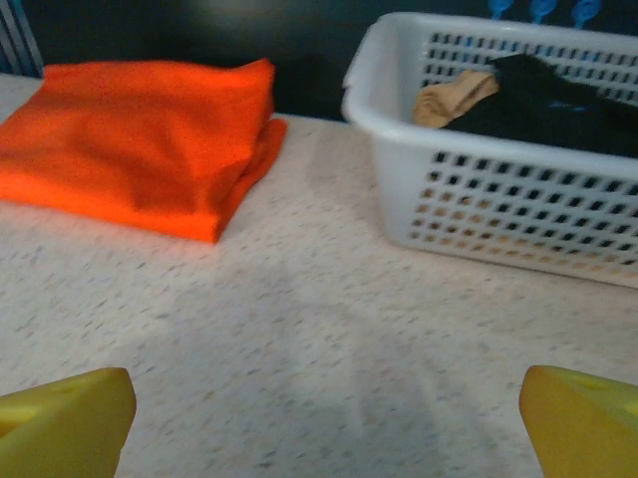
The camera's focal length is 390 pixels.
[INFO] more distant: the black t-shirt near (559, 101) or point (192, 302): The black t-shirt near (559, 101)
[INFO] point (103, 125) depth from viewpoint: 0.306 meters
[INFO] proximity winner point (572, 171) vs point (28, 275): Point (572, 171)
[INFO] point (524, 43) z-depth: 0.355 meters
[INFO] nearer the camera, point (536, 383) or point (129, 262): Point (536, 383)
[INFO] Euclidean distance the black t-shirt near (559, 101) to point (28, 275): 0.388 meters
